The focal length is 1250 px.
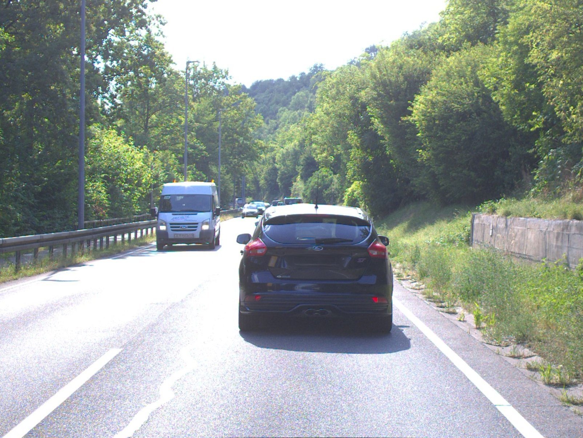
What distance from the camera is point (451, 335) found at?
14251 mm

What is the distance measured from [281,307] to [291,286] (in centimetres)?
25

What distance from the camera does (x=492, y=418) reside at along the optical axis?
29.2ft

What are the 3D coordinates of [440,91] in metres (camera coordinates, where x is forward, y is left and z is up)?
(46.61, -5.58, 4.72)

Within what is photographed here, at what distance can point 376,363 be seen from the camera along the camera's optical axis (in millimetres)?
11651

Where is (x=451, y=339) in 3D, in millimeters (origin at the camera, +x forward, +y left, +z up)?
(13813, -1771, -1320)

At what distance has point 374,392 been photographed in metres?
9.83

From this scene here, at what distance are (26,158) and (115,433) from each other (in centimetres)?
4268

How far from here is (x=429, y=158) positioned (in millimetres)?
51930

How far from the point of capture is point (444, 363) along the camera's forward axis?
11626mm

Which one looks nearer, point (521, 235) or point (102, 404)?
point (102, 404)

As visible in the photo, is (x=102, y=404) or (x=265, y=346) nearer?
(x=102, y=404)

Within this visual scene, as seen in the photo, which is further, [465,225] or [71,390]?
[465,225]

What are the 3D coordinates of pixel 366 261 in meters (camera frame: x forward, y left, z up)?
(13.67, -0.82, -0.46)

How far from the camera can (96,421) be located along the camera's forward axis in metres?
8.55

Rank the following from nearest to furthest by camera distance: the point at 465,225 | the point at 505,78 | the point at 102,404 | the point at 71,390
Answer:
1. the point at 102,404
2. the point at 71,390
3. the point at 465,225
4. the point at 505,78

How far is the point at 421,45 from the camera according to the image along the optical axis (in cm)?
5626

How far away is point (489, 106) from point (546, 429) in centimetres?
3476

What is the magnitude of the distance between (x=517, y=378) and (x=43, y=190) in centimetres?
3499

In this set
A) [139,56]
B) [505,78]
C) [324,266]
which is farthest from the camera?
[139,56]

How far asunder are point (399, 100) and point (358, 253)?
3944cm

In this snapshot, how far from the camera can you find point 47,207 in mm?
48190

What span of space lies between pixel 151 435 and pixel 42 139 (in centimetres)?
4705
